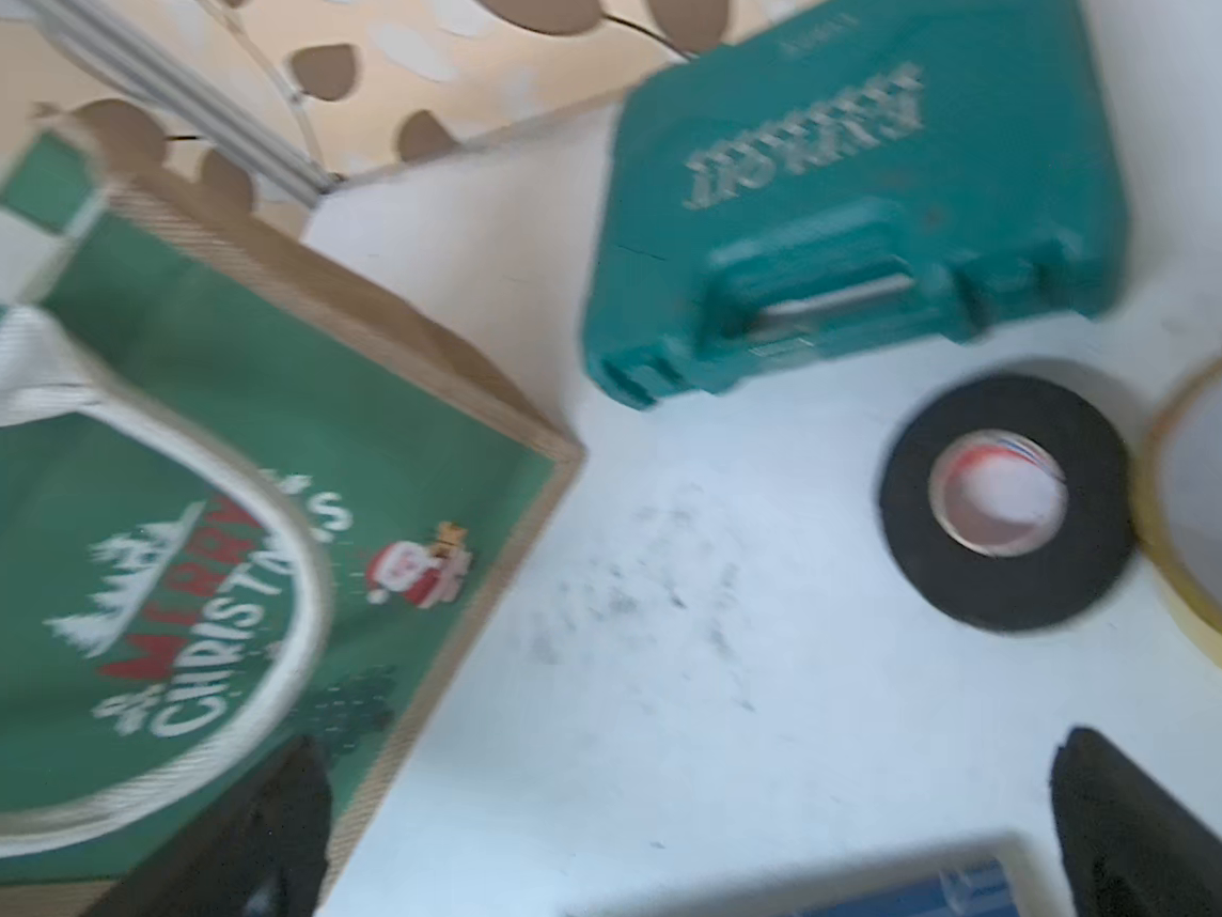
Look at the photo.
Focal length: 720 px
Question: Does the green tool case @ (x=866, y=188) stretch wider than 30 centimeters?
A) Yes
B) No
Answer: B)

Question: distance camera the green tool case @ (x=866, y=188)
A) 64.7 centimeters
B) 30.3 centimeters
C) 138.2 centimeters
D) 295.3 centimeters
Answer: B)

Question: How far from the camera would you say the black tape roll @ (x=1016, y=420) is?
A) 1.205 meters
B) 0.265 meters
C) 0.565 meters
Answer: B)

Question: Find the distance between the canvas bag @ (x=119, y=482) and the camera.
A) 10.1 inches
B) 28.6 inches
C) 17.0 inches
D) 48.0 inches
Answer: A)

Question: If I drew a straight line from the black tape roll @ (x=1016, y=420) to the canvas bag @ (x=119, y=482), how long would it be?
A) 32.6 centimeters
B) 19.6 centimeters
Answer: A)

